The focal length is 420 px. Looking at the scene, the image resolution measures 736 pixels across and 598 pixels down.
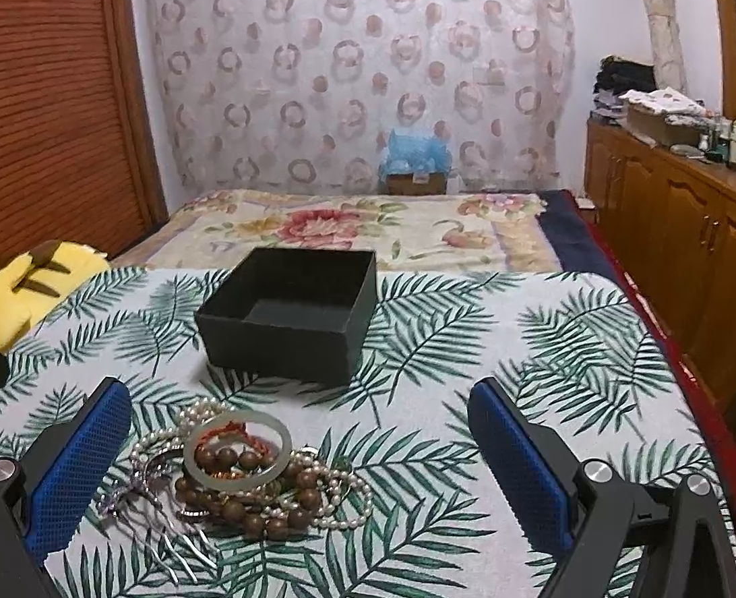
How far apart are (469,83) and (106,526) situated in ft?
7.317

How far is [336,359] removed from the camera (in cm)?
30.9

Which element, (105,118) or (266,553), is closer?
(266,553)

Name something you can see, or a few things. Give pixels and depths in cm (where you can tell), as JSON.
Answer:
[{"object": "floral cover", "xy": [356, 224], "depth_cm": 133.3}, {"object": "pale jade bangle", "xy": [238, 445]}]

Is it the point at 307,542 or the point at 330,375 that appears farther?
the point at 330,375

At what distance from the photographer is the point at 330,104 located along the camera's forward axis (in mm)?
2020

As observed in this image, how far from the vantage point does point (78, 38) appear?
0.860m

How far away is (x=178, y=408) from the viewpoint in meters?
0.304

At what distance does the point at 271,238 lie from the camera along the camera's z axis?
1.284 m

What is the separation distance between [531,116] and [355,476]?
85.60 inches

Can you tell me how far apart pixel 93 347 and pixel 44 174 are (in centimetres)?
85.4

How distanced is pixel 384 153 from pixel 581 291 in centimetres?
190.3

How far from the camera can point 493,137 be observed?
2.018 metres

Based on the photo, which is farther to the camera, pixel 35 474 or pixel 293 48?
pixel 293 48

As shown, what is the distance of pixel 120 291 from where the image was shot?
18.22 inches

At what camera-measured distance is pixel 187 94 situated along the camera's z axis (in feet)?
6.550

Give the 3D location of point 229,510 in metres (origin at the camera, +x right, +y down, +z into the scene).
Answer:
(-0.076, 0.125, 0.211)

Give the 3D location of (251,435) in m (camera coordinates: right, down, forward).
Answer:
(-0.081, 0.100, 0.281)
